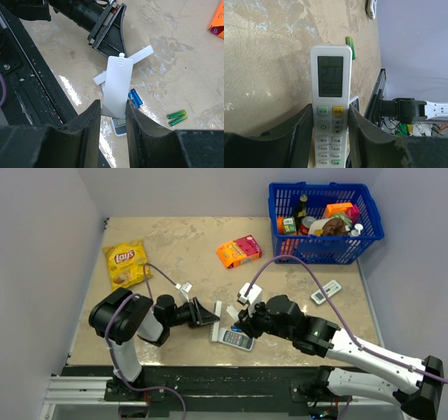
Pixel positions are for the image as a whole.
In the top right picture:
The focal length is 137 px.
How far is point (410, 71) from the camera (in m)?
0.698
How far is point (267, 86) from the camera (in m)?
0.114
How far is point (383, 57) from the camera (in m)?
0.717
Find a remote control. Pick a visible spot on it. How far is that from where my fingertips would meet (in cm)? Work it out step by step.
Where the fingertips would meet: at (330, 107), depth ≈ 14.8 cm
Remote control: at (330, 70), depth ≈ 11.6 cm
Ahead = object depth - fingertip depth = 11.6 - 14.8 = -3.2 cm
Right of the fingertips ≈ 0.2 cm
Down from the fingertips ≈ -3.7 cm
Distance = sqrt(ahead^2 + right^2 + down^2) = sqrt((-3.2)^2 + 0.2^2 + (-3.7)^2) = 4.9 cm
